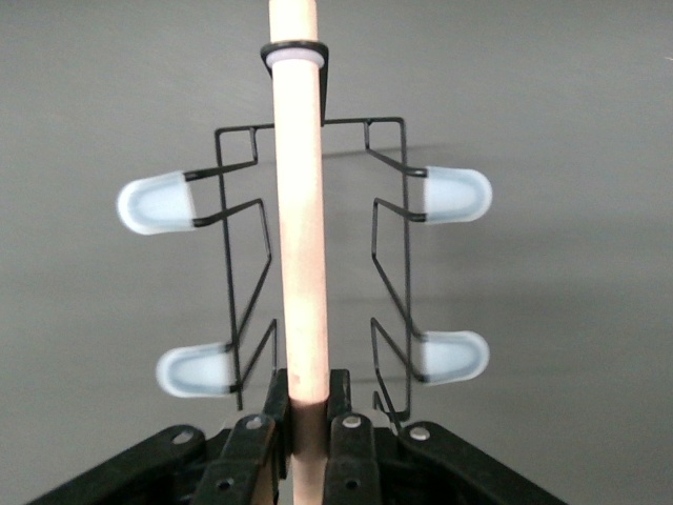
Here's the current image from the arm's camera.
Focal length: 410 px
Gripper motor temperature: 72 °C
1. nearer the camera? pixel x=442, y=113 or pixel x=457, y=421
Reply in plain English.
Pixel x=442, y=113 is in front.
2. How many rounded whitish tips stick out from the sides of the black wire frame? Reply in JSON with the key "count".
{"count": 4}
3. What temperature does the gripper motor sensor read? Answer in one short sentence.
The gripper motor sensor reads 72 °C.
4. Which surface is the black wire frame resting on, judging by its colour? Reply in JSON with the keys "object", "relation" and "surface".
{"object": "black wire frame", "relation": "on", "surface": "grey surface"}
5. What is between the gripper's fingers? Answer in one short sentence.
A light wooden rod is between the gripper's fingers.
6. What's the distance to the black cup holder seen at x=408, y=253 from the camera position in cm? Reply in plain English.
About 41.1 cm from the camera.
7. Range to pixel x=8, y=314 in cm? Reply in plain English.
About 46.7 cm from the camera.
